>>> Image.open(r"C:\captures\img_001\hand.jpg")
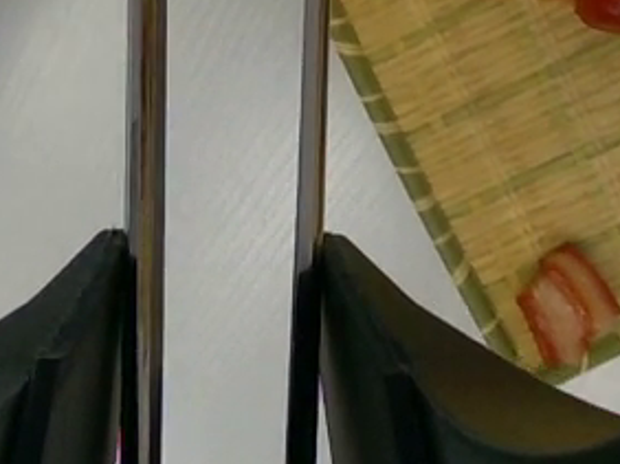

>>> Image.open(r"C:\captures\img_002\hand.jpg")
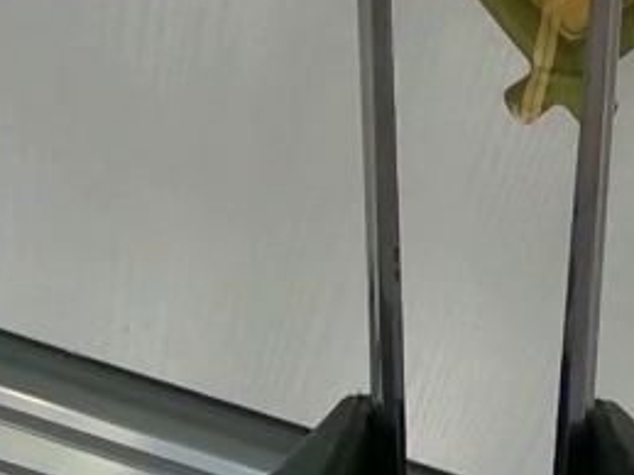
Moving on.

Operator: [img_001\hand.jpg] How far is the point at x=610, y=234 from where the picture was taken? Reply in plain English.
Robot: About 34.2 centimetres from the camera.
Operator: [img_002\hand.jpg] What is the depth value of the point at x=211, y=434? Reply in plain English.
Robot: 33.4 centimetres.
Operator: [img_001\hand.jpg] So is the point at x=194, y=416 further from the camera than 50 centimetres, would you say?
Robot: No.
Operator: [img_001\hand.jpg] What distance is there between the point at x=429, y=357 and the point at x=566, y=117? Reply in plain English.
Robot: 25.5 centimetres or so.
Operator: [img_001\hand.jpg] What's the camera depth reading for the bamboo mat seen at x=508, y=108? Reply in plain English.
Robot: Around 32.8 centimetres.
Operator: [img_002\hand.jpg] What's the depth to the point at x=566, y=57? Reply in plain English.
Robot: 19.9 centimetres, roughly.
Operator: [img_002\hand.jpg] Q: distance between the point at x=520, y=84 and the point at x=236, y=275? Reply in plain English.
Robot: It's about 11.8 centimetres.
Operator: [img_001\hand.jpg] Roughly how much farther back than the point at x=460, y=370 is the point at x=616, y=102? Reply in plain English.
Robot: Close to 23.5 centimetres.
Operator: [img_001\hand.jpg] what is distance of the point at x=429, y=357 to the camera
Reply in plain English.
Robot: It's 9.4 centimetres away.
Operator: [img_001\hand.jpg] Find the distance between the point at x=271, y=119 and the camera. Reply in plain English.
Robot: It's roughly 34.0 centimetres from the lens.
